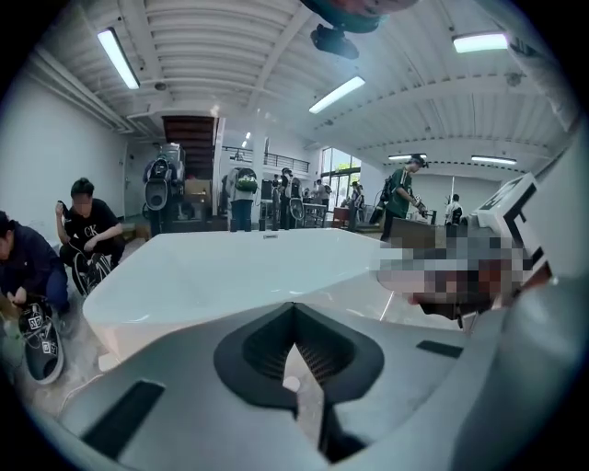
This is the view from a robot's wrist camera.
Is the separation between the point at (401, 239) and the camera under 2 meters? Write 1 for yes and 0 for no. 1
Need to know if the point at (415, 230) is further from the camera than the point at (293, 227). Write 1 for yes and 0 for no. 0
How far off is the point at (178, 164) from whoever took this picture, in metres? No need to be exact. Around 2.3 meters.
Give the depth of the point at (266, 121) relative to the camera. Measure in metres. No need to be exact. Around 2.7 meters.
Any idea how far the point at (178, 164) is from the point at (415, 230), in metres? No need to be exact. Around 4.3 meters.
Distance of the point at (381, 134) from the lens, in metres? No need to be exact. Around 2.8 meters.
